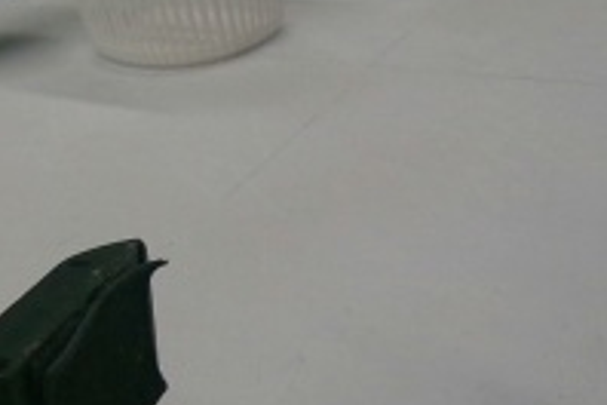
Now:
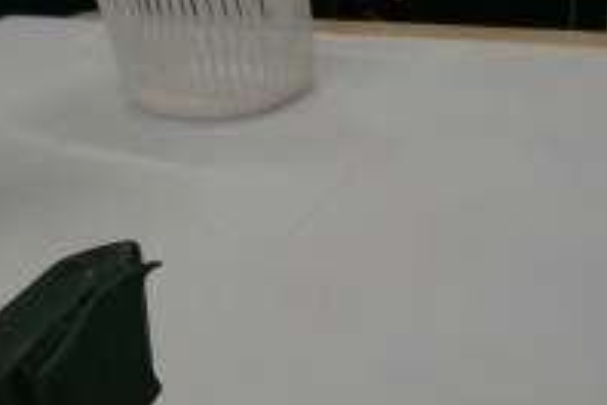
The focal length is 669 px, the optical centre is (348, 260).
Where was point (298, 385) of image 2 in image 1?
[252, 325]
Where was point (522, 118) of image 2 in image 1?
[494, 56]
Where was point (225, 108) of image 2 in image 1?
[191, 55]
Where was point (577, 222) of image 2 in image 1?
[542, 158]
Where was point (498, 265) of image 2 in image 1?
[459, 203]
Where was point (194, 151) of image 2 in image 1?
[159, 100]
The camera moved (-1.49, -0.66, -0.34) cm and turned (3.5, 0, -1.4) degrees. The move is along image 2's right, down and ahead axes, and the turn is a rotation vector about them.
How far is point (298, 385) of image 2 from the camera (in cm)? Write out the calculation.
Match in image 1: (252, 325)
Lens distortion: small
Without the rotation = (252, 325) rotated by (-3.5, 0, 1.4) degrees = (249, 364)
Parallax in x = 249 − 298 = -49 px
Pixels from centre = 249 − 348 = -99 px
Depth = (focal length × move right − pixels from centre × move ahead) ÷ parallax = (669 × (-1.49) − (-99) × (-0.34)) ÷ (-49) = (-996.81 − 33.66) ÷ (-49) = -1030.47 ÷ (-49) = 21.0 cm
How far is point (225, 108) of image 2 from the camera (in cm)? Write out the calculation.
Match in image 1: (191, 55)
Lens distortion: small
Without the rotation = (191, 55) rotated by (-3.5, 0, 1.4) degrees = (198, 95)
Parallax in x = 198 − 225 = -27 px
Pixels from centre = 198 − 348 = -150 px
Depth = (focal length × move right − pixels from centre × move ahead) ÷ parallax = (669 × (-1.49) − (-150) × (-0.34)) ÷ (-27) = (-996.81 − 51) ÷ (-27) = -1047.81 ÷ (-27) = 38.8 cm
